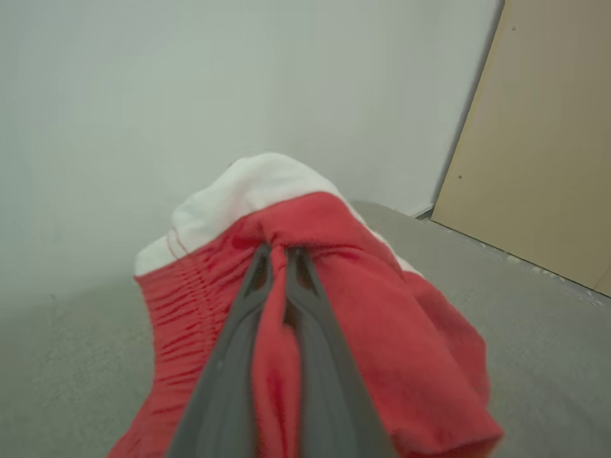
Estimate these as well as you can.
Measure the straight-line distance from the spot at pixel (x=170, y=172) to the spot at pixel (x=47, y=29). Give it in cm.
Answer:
Looks like 21.6cm.
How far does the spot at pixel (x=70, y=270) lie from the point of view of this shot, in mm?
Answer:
Roughly 398mm from the viewpoint.
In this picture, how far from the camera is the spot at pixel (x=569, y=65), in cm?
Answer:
Approximately 91.4cm.
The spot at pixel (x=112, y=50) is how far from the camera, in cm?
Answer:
Around 35.0cm.
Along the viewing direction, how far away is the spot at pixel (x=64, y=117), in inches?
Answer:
I'd estimate 13.3in.
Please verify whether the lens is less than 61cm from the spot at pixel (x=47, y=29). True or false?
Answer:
True
